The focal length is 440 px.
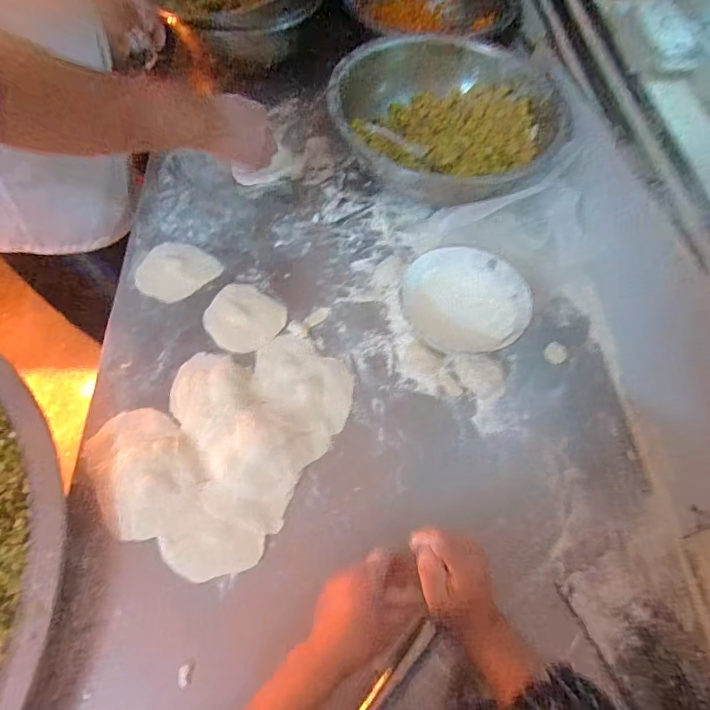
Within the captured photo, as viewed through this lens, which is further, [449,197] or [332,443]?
[449,197]

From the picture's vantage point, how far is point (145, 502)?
49.9cm

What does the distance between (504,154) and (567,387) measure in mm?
394

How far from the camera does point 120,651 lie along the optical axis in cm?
44.4

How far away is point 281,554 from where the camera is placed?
49.0 cm

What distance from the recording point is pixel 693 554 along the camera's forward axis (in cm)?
49.9

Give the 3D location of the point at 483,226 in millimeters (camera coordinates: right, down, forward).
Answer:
(203, -204, 694)

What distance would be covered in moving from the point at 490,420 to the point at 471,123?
532mm

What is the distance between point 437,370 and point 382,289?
15.6 centimetres

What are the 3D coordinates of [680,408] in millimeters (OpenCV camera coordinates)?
(383, 63, 515)

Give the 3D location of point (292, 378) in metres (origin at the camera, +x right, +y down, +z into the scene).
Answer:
(-0.082, 0.031, 0.574)

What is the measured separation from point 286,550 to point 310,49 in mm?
948

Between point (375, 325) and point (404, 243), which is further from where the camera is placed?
point (404, 243)

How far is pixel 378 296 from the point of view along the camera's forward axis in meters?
0.661

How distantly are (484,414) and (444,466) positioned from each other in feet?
0.290

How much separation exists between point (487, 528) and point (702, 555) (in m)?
0.236

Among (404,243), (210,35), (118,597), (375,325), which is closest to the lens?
(118,597)

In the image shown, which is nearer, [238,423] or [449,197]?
[238,423]

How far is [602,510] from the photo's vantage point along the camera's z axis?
0.519 metres

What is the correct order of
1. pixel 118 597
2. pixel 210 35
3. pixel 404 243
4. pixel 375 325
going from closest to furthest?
1. pixel 118 597
2. pixel 375 325
3. pixel 404 243
4. pixel 210 35

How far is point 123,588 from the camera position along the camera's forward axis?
47.0 centimetres

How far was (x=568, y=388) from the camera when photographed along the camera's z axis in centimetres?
59.8

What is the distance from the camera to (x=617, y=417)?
580 mm
